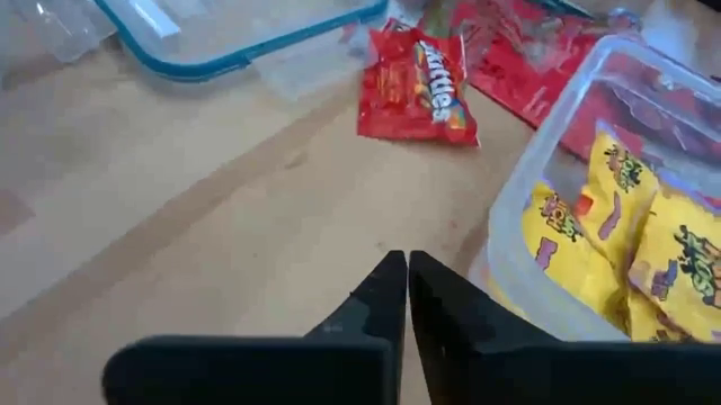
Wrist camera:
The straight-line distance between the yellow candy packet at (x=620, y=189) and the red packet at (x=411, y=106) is 119 mm.
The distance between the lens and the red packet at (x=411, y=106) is 219 mm.
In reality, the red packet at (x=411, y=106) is 62 mm wide.
